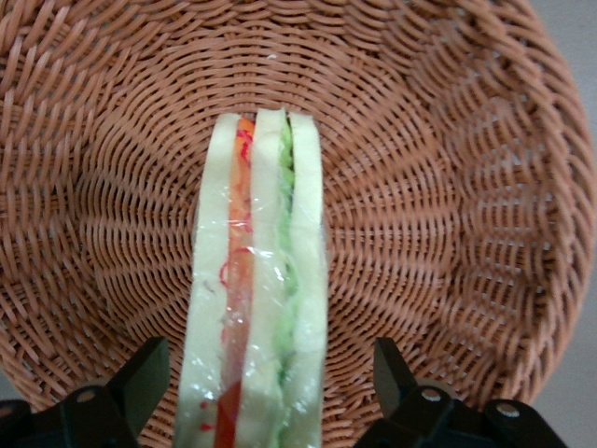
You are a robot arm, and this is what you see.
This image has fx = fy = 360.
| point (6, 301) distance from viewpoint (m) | 0.193 |
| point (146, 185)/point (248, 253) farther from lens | point (146, 185) |
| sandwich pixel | (262, 316) |
